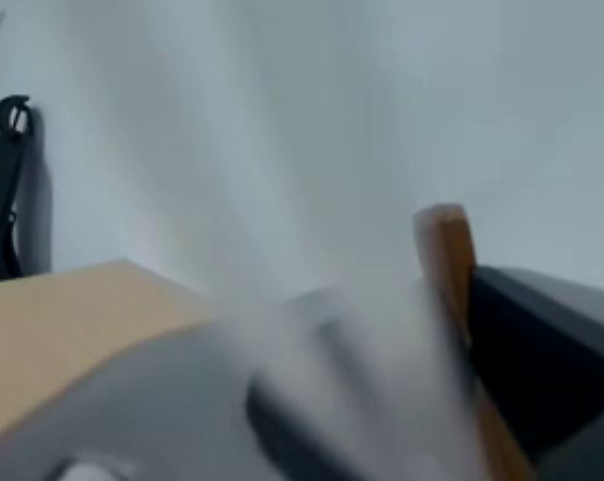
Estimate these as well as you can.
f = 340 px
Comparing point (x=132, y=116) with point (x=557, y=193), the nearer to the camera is point (x=557, y=193).
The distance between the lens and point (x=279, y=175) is seventy centimetres.
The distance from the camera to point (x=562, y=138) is forty-two centimetres.
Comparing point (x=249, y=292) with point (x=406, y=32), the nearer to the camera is point (x=406, y=32).
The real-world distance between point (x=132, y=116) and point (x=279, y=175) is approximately fifty-three centimetres.
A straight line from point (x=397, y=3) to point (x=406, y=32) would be six centimetres long.
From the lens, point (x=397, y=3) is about fifty centimetres away.
